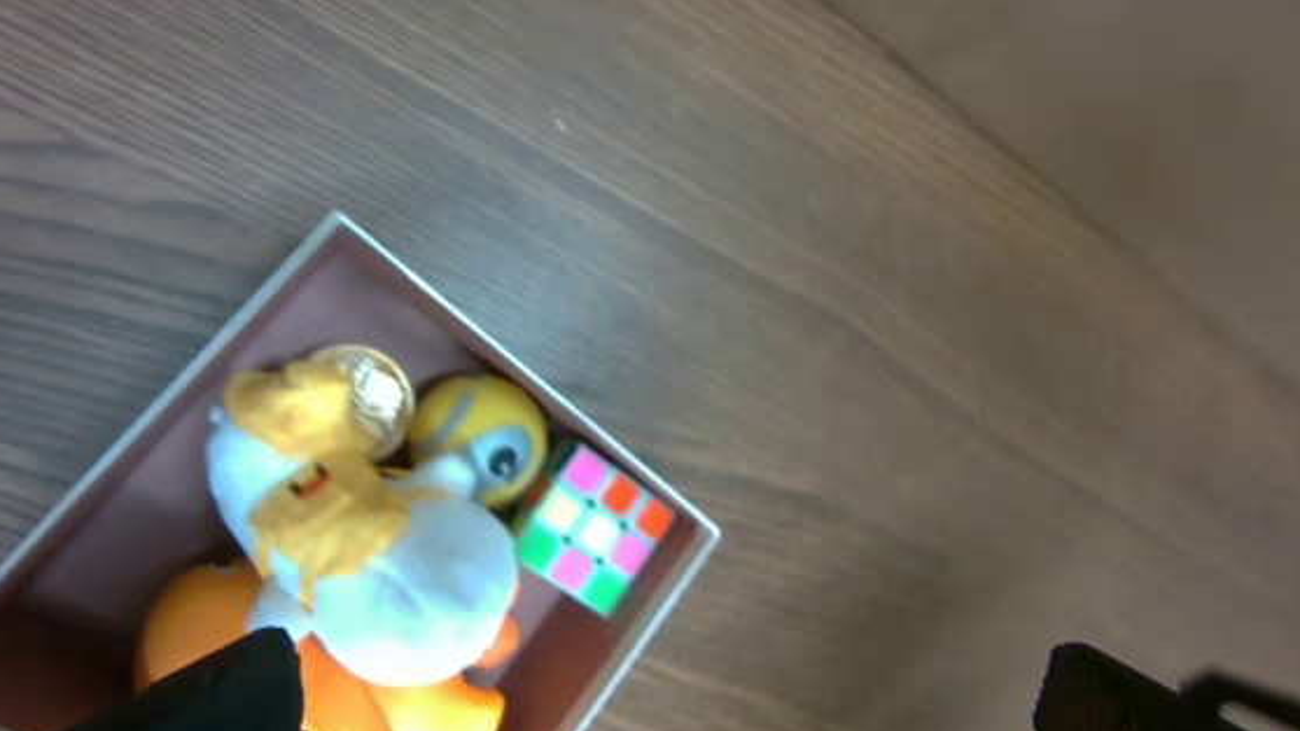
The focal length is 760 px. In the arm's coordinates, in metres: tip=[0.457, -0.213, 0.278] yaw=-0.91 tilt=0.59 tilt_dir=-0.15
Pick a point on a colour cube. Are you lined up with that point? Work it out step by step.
Colour cube: at (591, 524)
Where the gripper would land: (417, 447)
Offset right in the image ≈ 0.069 m
Offset up in the image ≈ -0.035 m
Image right, in the arm's axes = (cos(yaw), sin(yaw)) = (cos(-0.91), sin(-0.91)) = (0.614, -0.790)
Image up, in the arm's axes = (-sin(yaw), cos(yaw)) = (0.790, 0.614)
Move = offset right × image right + offset up × image up = 0.069 × (0.614, -0.790) + (-0.035) × (0.790, 0.614) = (0.015, -0.076) m
Goal = tip + move = (0.457, -0.213) + (0.015, -0.076) = (0.472, -0.289) m
Length of the move = √(0.015² + (-0.076)²) = 0.077 m
Lined up (within 0.02 m)? 0.077 ≥ 0.02, so no
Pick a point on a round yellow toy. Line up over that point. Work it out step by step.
Round yellow toy: at (477, 421)
Where the gripper would land: (417, 447)
Offset right in the image ≈ 0.022 m
Offset up in the image ≈ 0.011 m
Image right, in the arm's axes = (cos(yaw), sin(yaw)) = (cos(-0.91), sin(-0.91)) = (0.614, -0.790)
Image up, in the arm's axes = (-sin(yaw), cos(yaw)) = (0.790, 0.614)
Move = offset right × image right + offset up × image up = 0.022 × (0.614, -0.790) + 0.011 × (0.790, 0.614) = (0.022, -0.011) m
Goal = tip + move = (0.457, -0.213) + (0.022, -0.011) = (0.479, -0.224) m
Length of the move = √(0.022² + (-0.011)²) = 0.025 m
Already lined up (within 0.02 m)? 0.025 ≥ 0.02, so no
